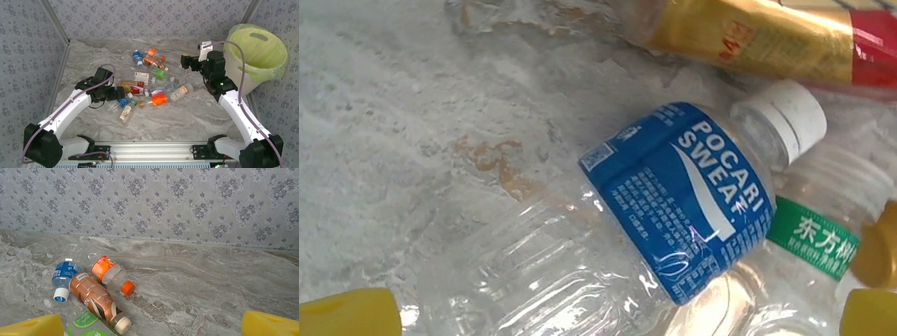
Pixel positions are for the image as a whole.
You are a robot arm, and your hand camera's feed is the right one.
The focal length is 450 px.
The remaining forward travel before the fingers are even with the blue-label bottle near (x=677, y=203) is 2.2 inches.
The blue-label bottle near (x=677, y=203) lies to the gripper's right.
